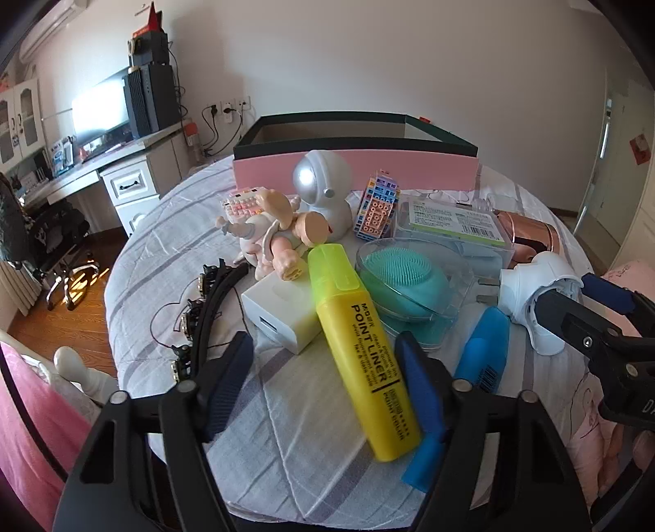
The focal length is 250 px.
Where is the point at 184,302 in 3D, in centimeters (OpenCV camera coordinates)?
(-8.8, 2.1, 14.4)

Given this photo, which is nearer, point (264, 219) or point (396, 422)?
point (396, 422)

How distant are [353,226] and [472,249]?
0.281 feet

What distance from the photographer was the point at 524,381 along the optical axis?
0.092 meters

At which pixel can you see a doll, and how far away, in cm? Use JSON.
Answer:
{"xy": [278, 237], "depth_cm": 13.1}

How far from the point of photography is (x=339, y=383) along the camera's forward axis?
106mm

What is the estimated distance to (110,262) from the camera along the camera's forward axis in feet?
4.299

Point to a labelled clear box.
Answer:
(450,221)

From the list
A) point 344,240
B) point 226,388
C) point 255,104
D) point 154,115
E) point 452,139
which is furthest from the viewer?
point 255,104

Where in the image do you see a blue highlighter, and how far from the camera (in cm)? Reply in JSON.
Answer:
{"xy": [479, 351], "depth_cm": 9.6}

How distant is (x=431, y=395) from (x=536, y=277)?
9.9 cm

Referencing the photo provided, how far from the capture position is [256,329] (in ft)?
0.428

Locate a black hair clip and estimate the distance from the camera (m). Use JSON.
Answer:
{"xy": [208, 306], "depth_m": 0.133}

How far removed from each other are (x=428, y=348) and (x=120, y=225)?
2232 millimetres

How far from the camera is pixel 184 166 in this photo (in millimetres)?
1108

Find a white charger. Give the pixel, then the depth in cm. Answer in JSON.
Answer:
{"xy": [282, 310], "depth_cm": 11.6}

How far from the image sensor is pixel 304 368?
0.370 ft

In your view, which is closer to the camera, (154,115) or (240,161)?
(240,161)

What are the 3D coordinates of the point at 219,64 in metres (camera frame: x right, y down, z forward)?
(-0.558, -1.115, 0.947)

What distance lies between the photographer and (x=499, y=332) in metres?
0.104

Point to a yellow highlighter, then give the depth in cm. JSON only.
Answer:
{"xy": [360, 347], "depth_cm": 9.6}

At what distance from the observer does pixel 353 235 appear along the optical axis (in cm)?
18.9

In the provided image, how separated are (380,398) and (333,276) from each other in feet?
0.184
